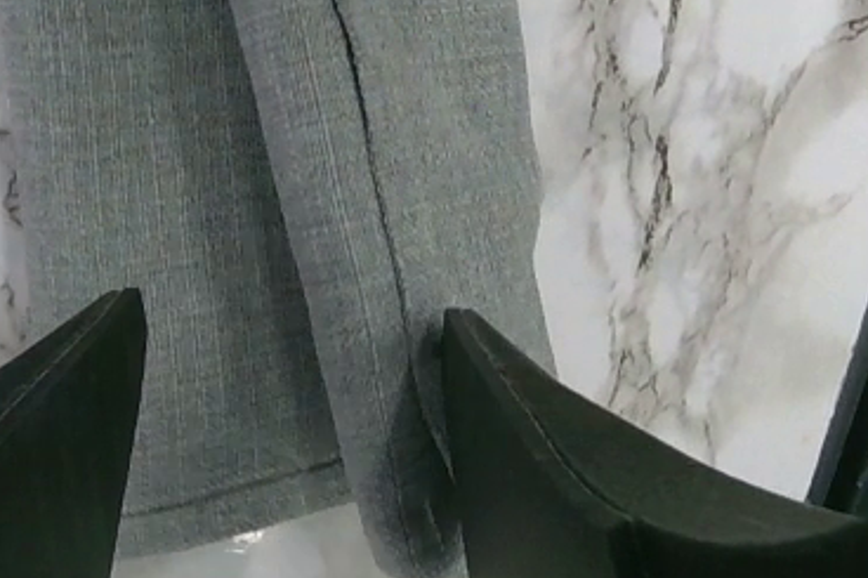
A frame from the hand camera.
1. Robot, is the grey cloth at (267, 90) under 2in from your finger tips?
yes
